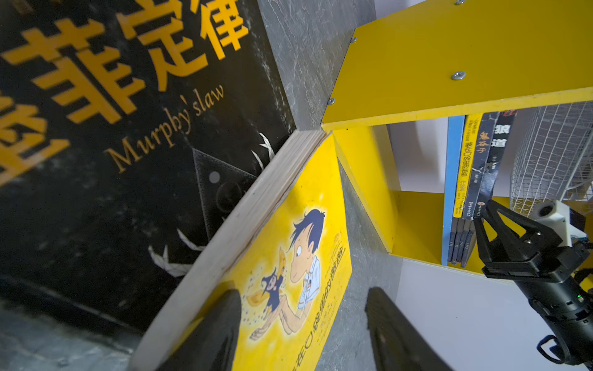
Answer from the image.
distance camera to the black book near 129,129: 3.2 inches.
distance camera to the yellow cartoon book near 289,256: 5.3 inches.
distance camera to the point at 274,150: 5.7 inches.
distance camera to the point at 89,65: 2.7 inches.
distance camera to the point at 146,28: 3.1 inches.
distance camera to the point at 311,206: 5.8 inches.
